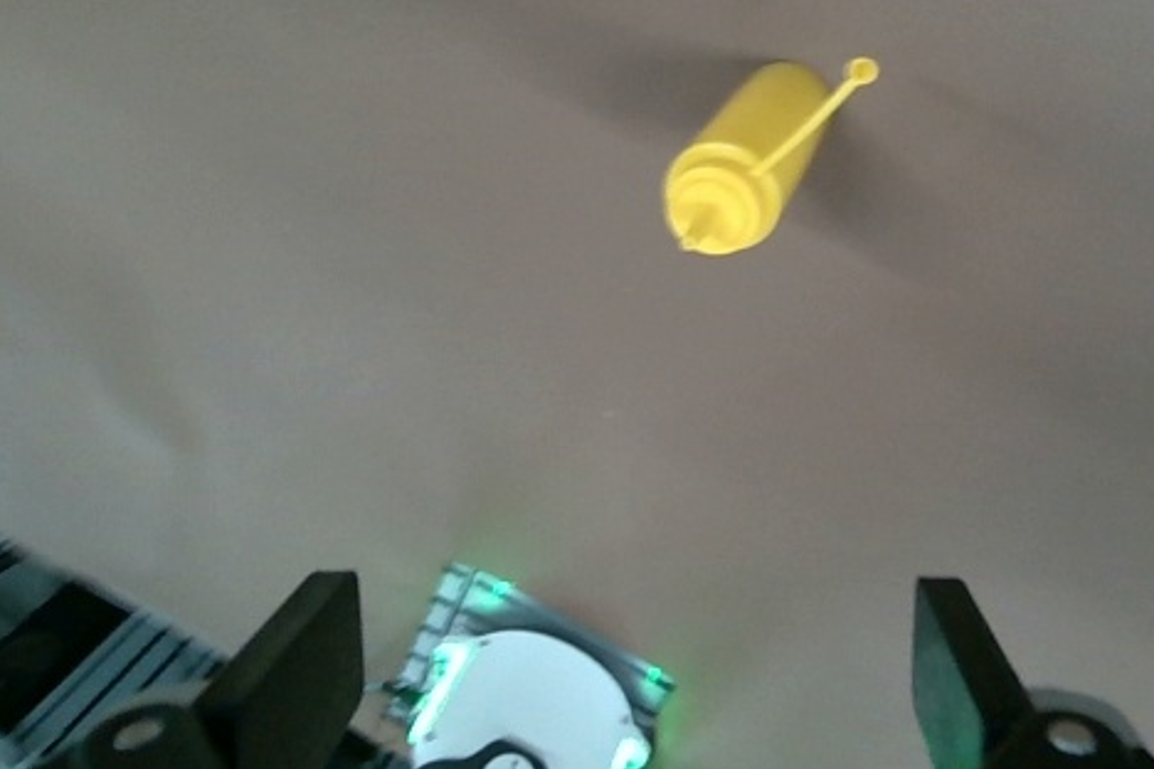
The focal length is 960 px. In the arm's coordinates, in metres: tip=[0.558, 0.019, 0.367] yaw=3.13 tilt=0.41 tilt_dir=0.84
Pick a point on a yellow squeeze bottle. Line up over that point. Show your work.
Yellow squeeze bottle: pixel (733, 181)
Where the gripper would land: (879, 82)
Gap right in the image ≈ -0.039 m
Gap up in the image ≈ -0.004 m
Image right, in the arm's axes = (cos(yaw), sin(yaw)) = (cos(3.13), sin(3.13)) = (-1.000, 0.012)
Image up, in the arm's axes = (-sin(yaw), cos(yaw)) = (-0.012, -1.000)
Move = gap right × image right + gap up × image up = -0.039 × (-1.000, 0.012) + (-0.004) × (-0.012, -1.000) = (0.039, 0.004) m
Goal = tip + move = (0.558, 0.019) + (0.039, 0.004) = (0.597, 0.023) m
Distance to move = √(0.039² + 0.004²) = 0.039 m
Lined up before the move (within 0.02 m)? 0.039 ≥ 0.02, so no
